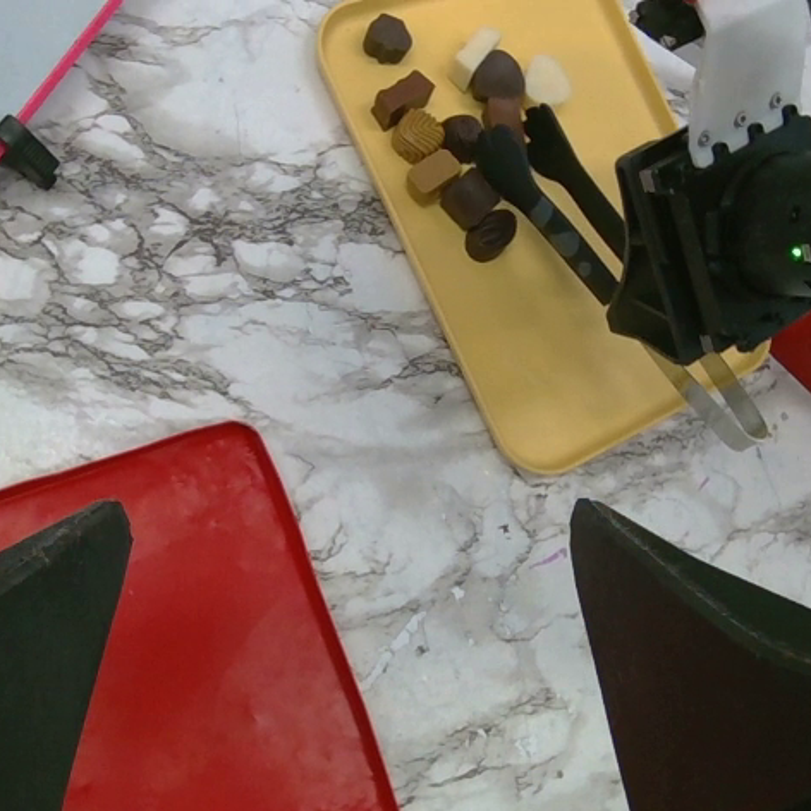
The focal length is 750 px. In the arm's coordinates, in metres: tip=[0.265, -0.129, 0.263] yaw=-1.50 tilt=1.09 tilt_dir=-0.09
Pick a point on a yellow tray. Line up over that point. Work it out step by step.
Yellow tray: pixel (571, 387)
Going straight down, the gripper lands at: (224, 547)
Error right in the image ≈ 0.204 m
Error up in the image ≈ 0.098 m
Image right, in the arm's axes = (cos(yaw), sin(yaw)) = (cos(-1.50), sin(-1.50)) = (0.071, -0.997)
Image up, in the arm's axes = (-sin(yaw), cos(yaw)) = (0.997, 0.071)
Move = error right · image right + error up · image up = 0.204 · (0.071, -0.997) + 0.098 · (0.997, 0.071) = (0.112, -0.196) m
New position = tip + move = (0.265, -0.129) + (0.112, -0.196) = (0.377, -0.325) m
Distance to move = √(0.112² + (-0.196)²) = 0.226 m
Lined up already (within 0.02 m)? 0.226 ≥ 0.02, so no
